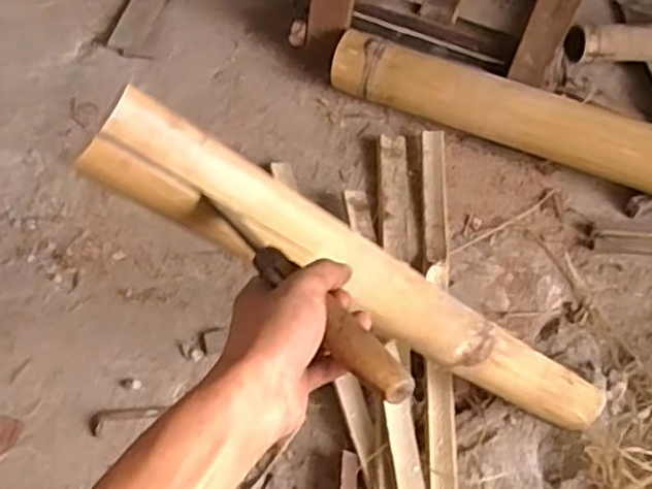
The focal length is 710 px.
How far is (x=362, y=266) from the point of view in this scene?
2.088 ft

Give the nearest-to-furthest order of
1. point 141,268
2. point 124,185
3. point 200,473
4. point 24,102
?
1. point 200,473
2. point 124,185
3. point 141,268
4. point 24,102

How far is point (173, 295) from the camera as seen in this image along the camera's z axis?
0.973m

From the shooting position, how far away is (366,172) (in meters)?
1.053

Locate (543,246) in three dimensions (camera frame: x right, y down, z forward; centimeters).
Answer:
(30.5, 0.2, 98.8)

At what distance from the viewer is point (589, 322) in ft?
3.091

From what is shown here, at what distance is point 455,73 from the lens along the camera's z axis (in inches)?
40.36

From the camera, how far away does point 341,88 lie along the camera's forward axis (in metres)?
1.114

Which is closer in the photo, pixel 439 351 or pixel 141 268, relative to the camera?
pixel 439 351

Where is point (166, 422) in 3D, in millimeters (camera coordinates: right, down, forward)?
(-79, 89, 362)

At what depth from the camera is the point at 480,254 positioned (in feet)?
3.219

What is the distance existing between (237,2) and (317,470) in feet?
2.760

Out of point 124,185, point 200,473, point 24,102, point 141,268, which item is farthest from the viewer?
point 24,102

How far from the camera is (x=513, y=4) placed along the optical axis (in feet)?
4.312

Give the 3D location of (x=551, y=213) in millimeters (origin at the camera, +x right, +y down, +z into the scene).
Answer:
(327, -46, 1018)

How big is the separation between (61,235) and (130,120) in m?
0.575

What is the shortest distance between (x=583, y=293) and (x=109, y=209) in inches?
26.53

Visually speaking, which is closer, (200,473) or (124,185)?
(200,473)

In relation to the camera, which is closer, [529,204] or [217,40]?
[529,204]

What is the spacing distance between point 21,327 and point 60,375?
0.086 metres

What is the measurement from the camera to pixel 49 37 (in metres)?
1.207

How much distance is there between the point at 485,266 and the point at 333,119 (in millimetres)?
340

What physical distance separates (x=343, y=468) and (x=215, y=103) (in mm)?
604
